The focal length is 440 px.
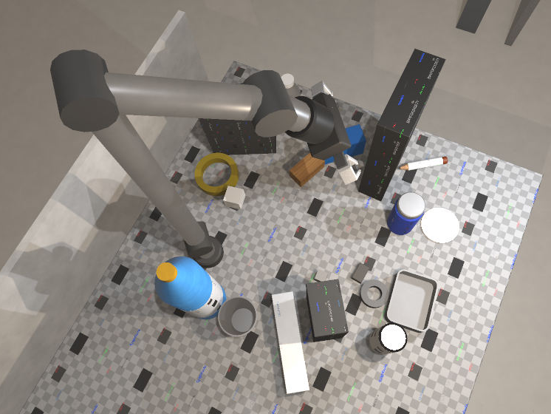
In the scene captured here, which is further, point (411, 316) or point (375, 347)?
point (411, 316)

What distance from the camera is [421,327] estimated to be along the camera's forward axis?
94.2cm

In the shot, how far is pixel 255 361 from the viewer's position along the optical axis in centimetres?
94.5

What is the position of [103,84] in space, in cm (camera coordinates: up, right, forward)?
(11.7, -16.4, 42.1)

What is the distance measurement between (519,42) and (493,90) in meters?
0.302

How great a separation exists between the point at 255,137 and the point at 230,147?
0.081 meters

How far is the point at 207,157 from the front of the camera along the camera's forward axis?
1.094m

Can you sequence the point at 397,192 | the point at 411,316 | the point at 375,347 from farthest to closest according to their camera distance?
the point at 397,192, the point at 411,316, the point at 375,347

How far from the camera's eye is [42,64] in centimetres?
222.4

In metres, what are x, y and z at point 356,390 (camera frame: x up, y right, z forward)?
(-0.380, 0.168, 0.911)

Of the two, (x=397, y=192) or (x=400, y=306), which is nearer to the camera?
(x=400, y=306)

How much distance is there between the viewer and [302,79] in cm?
208.6

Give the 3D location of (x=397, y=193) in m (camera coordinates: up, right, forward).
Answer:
(0.033, 0.292, 1.053)

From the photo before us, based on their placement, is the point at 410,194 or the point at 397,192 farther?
the point at 397,192

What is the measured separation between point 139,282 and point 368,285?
52.1cm

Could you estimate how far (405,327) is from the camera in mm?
936

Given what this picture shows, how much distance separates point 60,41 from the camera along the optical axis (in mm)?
2267

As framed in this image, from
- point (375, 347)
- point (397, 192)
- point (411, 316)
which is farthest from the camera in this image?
point (397, 192)

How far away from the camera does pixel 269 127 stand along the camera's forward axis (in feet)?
1.716

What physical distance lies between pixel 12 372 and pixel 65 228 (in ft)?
1.261

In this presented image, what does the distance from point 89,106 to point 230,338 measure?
0.673 meters

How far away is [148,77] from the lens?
1.487 feet

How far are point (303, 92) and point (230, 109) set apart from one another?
0.714 metres
